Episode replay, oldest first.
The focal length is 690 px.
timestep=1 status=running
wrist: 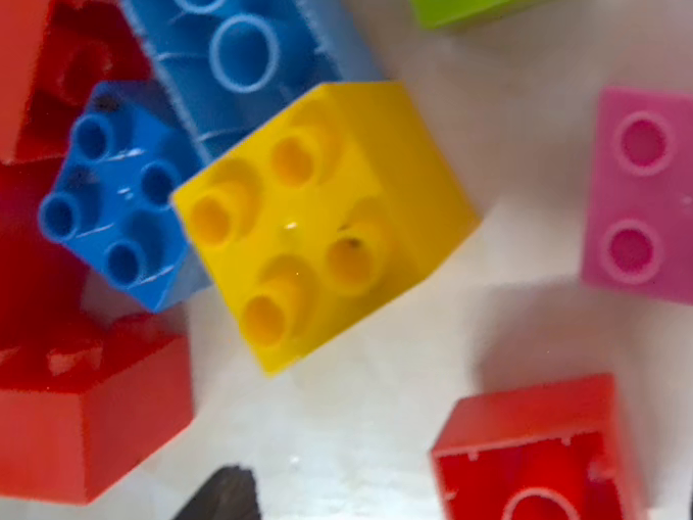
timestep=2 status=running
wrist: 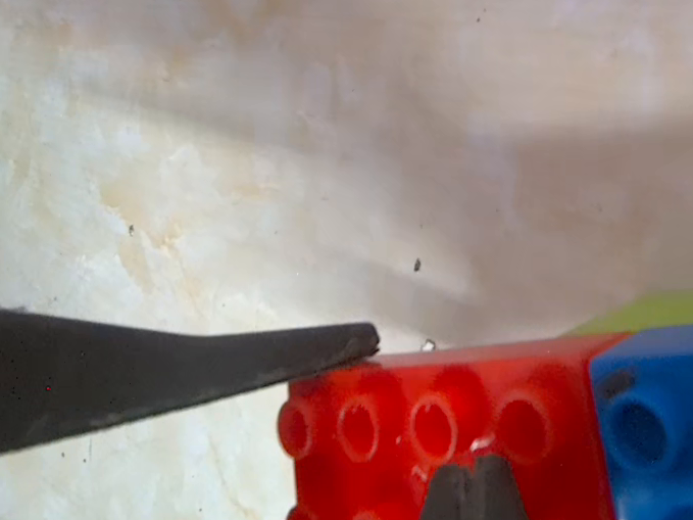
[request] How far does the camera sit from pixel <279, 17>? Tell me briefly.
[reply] 215mm or so.
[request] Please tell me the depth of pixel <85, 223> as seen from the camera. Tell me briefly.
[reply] Around 308mm.
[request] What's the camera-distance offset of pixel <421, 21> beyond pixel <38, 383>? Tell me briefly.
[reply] 64mm more distance.
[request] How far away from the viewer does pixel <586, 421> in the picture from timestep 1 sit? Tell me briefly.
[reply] Depth: 113mm.
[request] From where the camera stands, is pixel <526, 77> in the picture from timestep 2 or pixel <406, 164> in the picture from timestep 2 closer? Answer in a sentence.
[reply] Pixel <526, 77> in the picture from timestep 2 is nearer the lens.
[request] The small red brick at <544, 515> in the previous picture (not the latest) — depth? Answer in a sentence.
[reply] I'd say 124mm.
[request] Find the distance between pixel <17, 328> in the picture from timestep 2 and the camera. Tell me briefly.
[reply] Estimated at 111mm.
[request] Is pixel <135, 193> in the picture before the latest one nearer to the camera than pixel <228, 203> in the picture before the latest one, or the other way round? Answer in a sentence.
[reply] It looks like pixel <228, 203> in the picture before the latest one is nearer.
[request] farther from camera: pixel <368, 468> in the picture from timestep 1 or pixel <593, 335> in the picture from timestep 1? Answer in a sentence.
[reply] Pixel <368, 468> in the picture from timestep 1 sits farther back.
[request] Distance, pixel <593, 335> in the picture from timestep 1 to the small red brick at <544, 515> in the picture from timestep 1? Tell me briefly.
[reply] Somewhere around 31mm.
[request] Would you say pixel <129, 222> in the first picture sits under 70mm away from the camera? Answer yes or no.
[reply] no
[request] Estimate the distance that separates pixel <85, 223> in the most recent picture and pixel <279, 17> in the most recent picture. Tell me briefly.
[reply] Close to 136mm.
